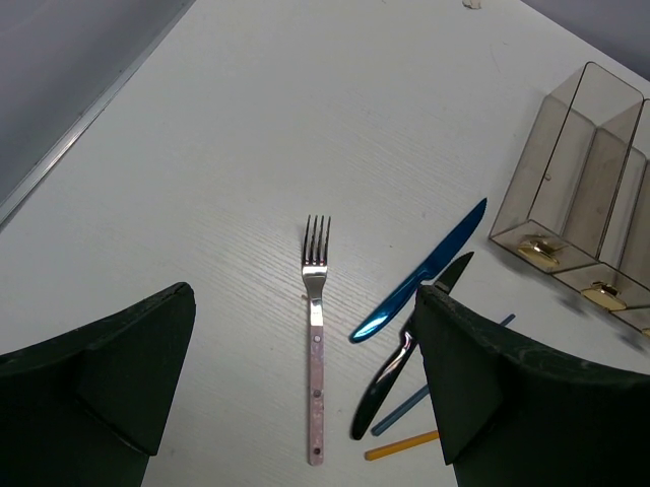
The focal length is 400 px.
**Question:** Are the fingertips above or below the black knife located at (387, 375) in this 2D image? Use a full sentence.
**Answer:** In the 2D image, the fingertips are above the black knife located at (387, 375).

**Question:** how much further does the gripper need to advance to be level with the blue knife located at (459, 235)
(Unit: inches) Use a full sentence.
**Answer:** The approach-axis offset between the TCP and the blue knife located at (459, 235) is 7.6 inches.

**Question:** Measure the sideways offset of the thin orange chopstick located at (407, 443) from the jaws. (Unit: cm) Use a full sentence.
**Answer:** With respect to the gripper tips, the lateral displacement of the thin orange chopstick located at (407, 443) is 8.6 centimetres right.

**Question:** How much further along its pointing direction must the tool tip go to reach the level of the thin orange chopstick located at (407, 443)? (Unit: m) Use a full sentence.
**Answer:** The axial distance from the jaws to the thin orange chopstick located at (407, 443) is 0.007 metres.

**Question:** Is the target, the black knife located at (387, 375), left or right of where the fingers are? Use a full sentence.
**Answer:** In the photo, the black knife located at (387, 375) is found to the right of the gripper.

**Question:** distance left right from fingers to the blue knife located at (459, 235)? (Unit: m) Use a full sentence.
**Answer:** To line the gripper up with the blue knife located at (459, 235), it needs to move 0.152 metres right.

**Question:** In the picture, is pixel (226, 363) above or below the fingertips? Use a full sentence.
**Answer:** Pixel (226, 363) appears below the fingertips in the picture.

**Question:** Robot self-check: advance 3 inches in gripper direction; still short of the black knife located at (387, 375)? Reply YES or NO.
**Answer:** NO

